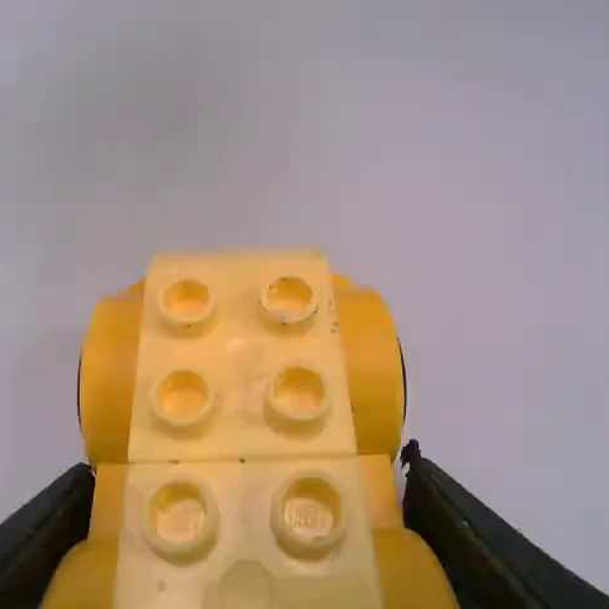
For pointing at the yellow brick @ x=242, y=367, the required shift in the wrist image is up.
